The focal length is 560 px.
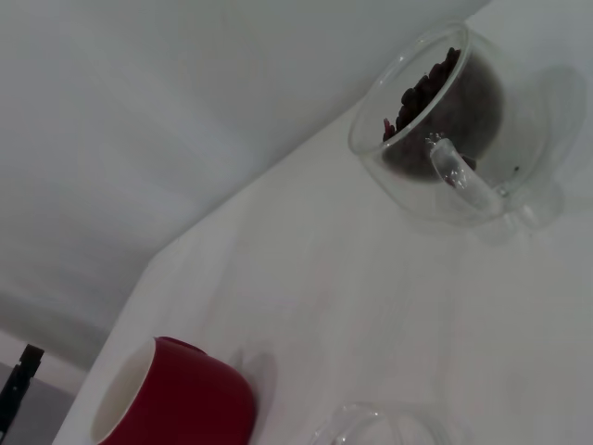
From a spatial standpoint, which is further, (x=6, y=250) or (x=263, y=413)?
(x=6, y=250)

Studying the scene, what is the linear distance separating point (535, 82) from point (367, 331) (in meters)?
0.182

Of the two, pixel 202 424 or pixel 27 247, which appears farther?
pixel 27 247

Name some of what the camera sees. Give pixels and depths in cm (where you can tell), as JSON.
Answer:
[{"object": "glass", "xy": [459, 177]}, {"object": "red cup", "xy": [177, 400], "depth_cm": 33.9}]

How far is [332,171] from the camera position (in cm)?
53.9

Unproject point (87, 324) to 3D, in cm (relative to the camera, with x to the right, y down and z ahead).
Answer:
(-50.3, 23.6, 132.1)

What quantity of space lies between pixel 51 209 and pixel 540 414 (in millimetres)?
889

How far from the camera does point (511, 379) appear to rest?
233 mm

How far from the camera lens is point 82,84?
68.7 cm

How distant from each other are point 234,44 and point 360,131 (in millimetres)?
280

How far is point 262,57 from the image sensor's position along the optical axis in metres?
0.602

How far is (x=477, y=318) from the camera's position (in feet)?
0.878

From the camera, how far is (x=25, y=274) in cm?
116.1

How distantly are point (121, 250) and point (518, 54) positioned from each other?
0.801 meters

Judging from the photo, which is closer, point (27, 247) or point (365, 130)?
point (365, 130)

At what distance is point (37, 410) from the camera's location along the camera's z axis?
146.0 cm

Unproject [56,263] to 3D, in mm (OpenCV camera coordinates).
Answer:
(-476, 77, 1096)

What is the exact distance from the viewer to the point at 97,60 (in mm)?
651
